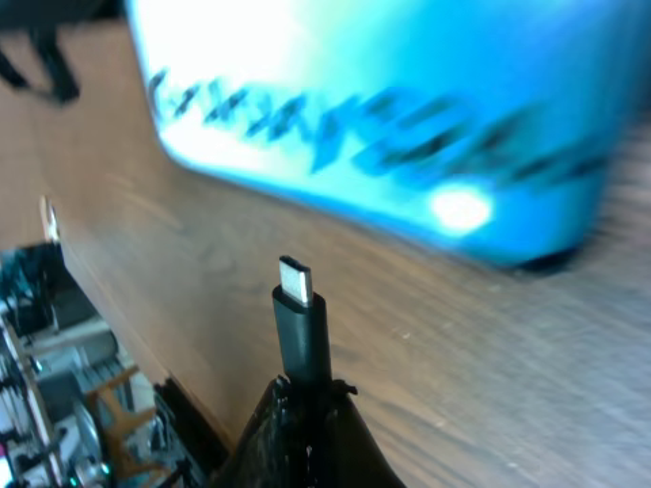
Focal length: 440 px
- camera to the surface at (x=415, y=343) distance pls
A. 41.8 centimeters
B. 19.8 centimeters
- B
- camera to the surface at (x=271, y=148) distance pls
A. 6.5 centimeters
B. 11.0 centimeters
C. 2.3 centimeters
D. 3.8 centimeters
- A
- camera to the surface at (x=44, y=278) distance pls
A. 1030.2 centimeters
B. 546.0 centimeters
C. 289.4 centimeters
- C
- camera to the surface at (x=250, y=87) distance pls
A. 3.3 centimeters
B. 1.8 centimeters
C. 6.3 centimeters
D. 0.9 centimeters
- C
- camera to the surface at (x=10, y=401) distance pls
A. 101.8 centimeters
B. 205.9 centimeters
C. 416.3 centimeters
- B
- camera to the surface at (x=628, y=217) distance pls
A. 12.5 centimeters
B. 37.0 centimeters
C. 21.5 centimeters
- A
